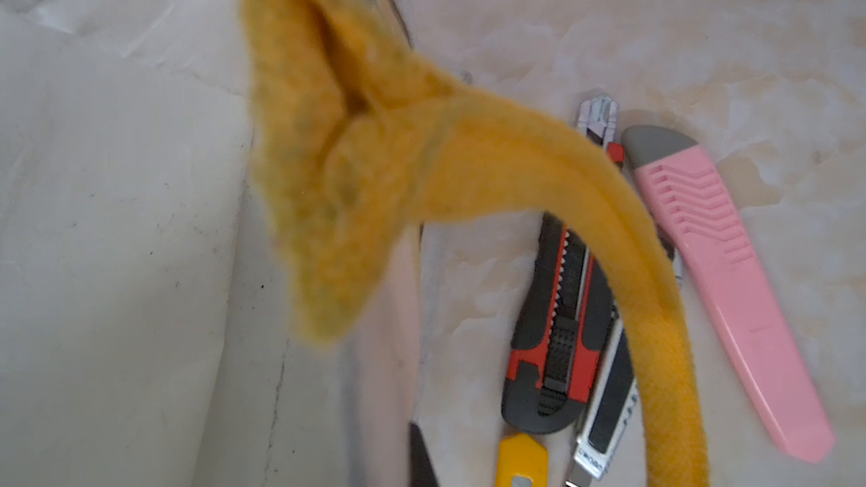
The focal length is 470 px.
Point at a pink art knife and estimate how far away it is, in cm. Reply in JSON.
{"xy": [678, 179], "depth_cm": 23.0}
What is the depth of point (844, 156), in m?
0.232
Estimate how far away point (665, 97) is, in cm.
25.1
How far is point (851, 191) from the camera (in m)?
0.229
